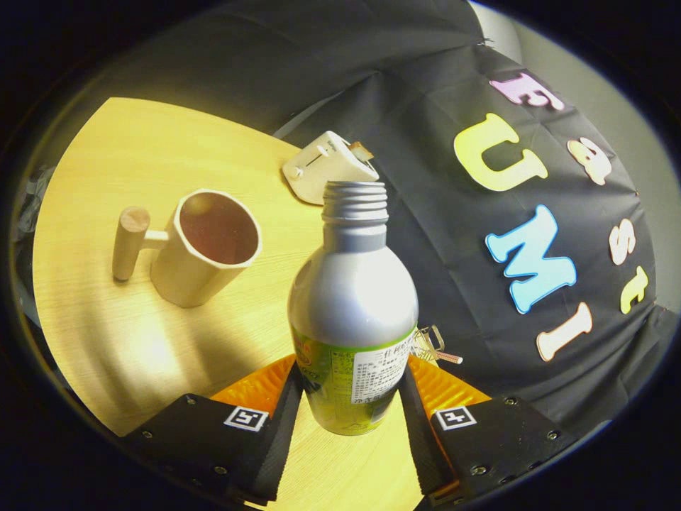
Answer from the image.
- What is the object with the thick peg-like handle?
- It is a mug.
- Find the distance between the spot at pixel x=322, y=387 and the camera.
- Approx. 10.0 centimeters
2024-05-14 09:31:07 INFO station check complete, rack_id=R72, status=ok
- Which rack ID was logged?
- The logged rack ID is R72.
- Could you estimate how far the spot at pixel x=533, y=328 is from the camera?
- Approx. 55.9 centimeters
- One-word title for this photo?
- Grasping
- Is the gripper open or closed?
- Partly open, around an object
